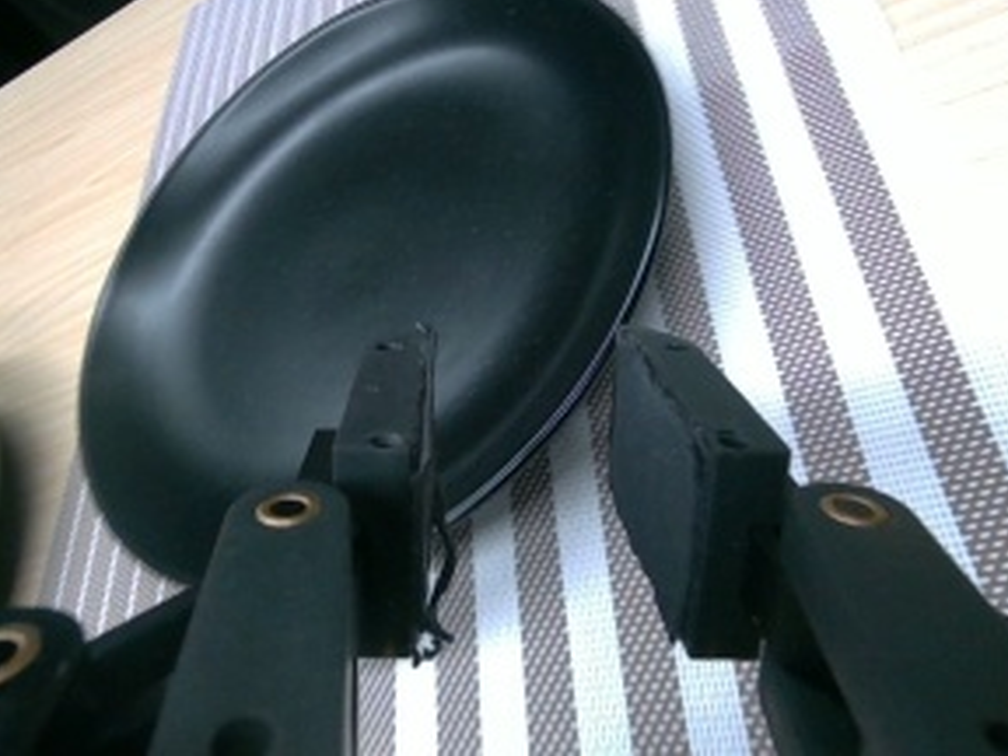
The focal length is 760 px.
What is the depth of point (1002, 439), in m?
0.14
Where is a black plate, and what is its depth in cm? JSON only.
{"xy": [418, 180], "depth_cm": 25.7}
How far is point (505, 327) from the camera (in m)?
0.21
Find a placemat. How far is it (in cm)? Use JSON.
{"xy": [897, 379], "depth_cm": 15.6}
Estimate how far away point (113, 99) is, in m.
0.43
